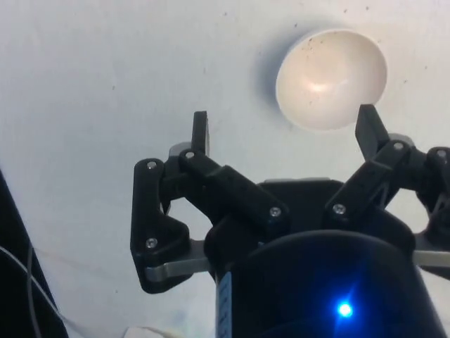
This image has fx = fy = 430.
- width across the bowl seen at <331, 77>: 0.12 m.
- viewer distance to the bowl seen at <331, 77>: 0.50 m.
